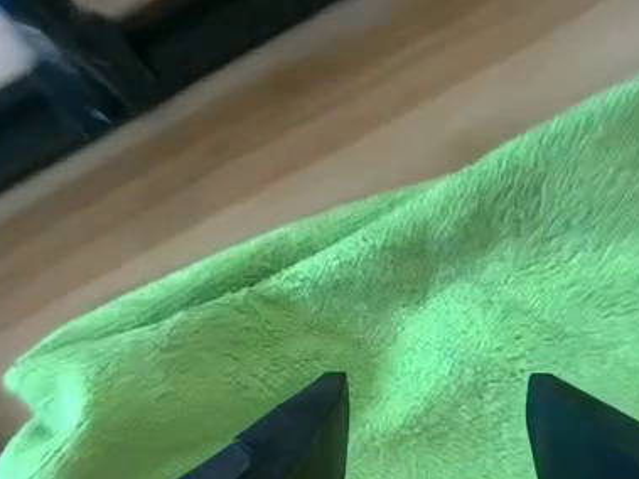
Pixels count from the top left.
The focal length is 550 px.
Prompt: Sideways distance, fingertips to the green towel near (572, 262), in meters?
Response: 0.040 m to the right

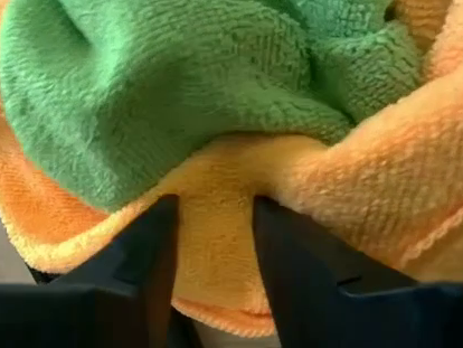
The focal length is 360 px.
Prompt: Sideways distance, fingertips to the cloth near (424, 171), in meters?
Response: 0.037 m to the right

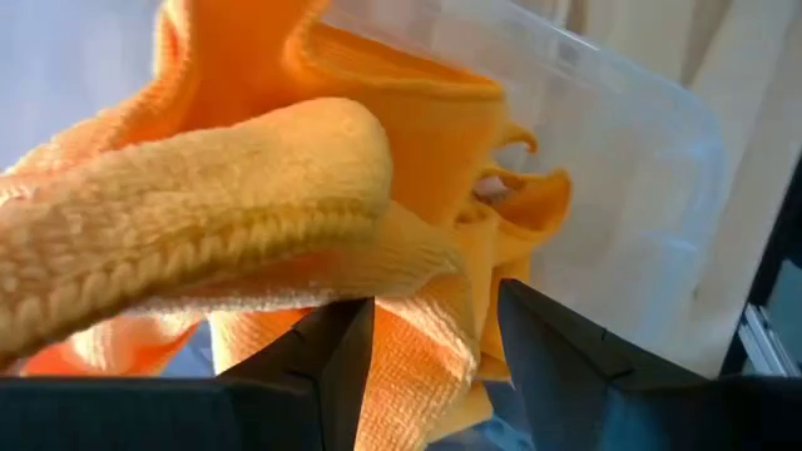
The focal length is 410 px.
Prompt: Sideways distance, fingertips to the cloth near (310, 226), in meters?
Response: 0.027 m to the left

